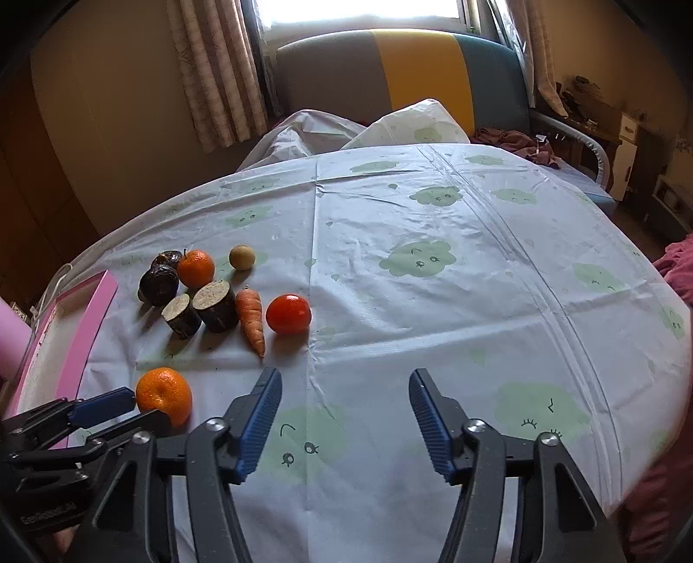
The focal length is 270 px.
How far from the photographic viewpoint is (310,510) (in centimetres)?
10.5

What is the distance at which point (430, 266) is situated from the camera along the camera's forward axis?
8.20 inches

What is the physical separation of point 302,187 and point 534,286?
303 millimetres

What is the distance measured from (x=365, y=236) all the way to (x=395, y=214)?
0.156ft

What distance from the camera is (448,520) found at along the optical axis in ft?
0.299

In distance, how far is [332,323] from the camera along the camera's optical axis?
185mm

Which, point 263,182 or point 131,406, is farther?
point 263,182

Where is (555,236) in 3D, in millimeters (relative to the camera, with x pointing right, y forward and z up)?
(225, 211, 70)

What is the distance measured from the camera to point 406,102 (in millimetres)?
802

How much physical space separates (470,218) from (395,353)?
0.176m

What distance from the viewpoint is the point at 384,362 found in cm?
15.9

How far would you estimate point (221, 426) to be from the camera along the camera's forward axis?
0.073 meters

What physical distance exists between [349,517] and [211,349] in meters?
0.151

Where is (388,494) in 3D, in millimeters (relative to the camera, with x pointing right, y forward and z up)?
(22, 107, -96)

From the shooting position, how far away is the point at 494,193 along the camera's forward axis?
27.2 cm

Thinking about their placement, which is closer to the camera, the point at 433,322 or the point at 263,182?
the point at 433,322

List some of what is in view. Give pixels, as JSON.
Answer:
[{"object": "sofa", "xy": [390, 74]}]

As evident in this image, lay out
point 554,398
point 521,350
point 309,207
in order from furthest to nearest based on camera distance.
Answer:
point 309,207
point 521,350
point 554,398
